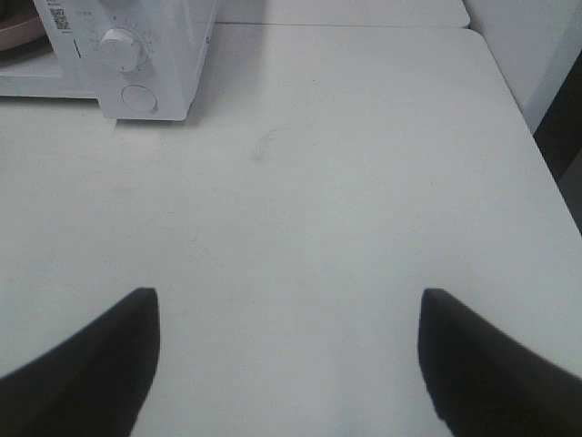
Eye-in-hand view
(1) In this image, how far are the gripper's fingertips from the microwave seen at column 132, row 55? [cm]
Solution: 38.6 cm.
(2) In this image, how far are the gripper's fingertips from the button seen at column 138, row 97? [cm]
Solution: 42.8 cm.
